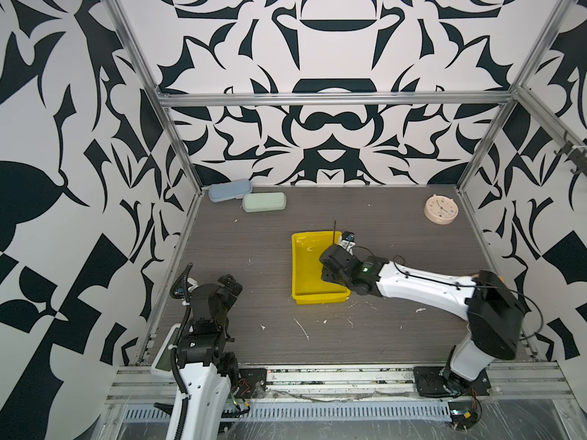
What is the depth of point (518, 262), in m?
0.932
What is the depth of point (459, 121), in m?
1.036
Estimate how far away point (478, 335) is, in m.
0.468
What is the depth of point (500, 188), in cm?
103.2
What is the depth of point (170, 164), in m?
1.071
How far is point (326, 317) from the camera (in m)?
0.878
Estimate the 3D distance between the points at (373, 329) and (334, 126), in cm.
72.8
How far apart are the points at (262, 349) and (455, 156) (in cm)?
103.2
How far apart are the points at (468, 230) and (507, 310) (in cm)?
70.3
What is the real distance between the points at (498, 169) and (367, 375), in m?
0.859
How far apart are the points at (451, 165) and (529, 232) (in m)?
0.426
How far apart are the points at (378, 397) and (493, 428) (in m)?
0.287
